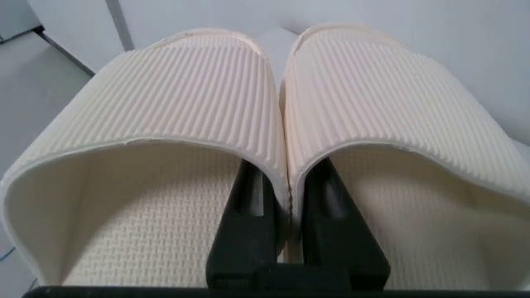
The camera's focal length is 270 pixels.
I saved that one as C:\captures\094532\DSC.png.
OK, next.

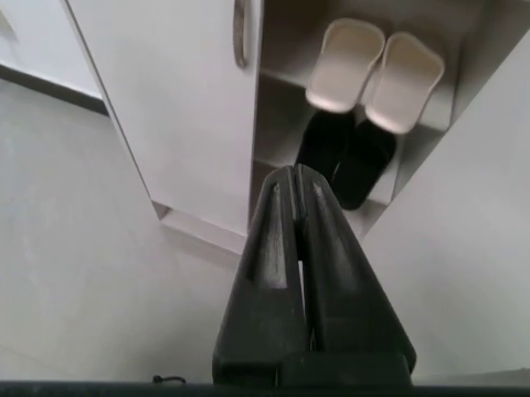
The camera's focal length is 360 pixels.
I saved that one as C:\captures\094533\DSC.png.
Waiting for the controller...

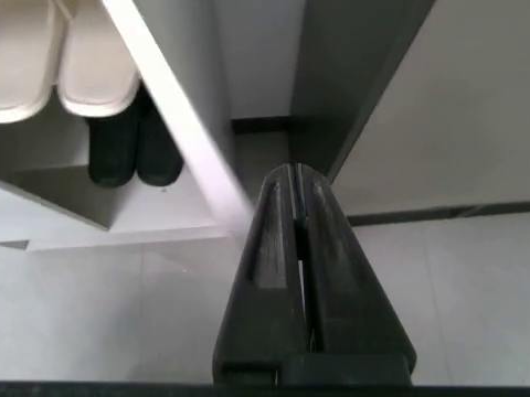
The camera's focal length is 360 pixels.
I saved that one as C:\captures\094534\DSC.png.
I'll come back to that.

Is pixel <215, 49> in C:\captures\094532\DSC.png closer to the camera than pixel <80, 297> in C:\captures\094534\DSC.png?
yep
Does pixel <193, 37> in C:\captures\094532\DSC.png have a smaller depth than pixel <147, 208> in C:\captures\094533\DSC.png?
yep
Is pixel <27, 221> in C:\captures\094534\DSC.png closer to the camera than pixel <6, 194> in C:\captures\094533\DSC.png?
yep
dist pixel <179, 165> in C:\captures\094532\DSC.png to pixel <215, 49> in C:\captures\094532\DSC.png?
8.2 centimetres
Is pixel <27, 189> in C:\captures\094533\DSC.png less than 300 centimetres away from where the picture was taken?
yep
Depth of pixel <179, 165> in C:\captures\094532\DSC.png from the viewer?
18.9 centimetres
